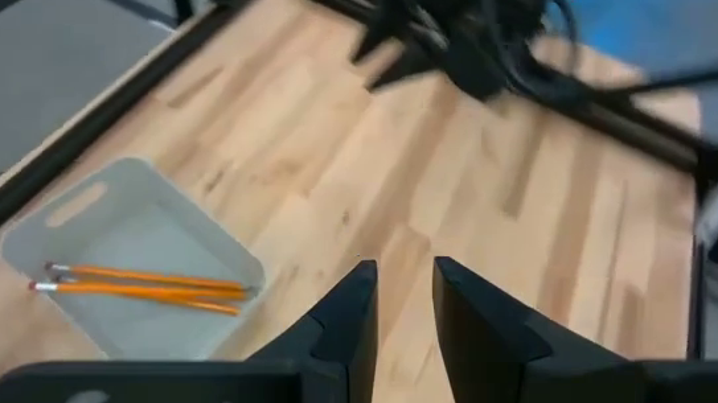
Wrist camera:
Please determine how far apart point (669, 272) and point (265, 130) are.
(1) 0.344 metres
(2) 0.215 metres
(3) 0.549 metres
3
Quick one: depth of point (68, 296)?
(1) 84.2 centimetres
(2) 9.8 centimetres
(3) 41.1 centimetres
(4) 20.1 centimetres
3
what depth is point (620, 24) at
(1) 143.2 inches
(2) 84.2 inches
2
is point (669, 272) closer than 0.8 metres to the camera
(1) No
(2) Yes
2
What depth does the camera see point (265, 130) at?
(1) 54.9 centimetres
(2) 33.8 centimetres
1
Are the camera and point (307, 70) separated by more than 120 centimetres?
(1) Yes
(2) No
2
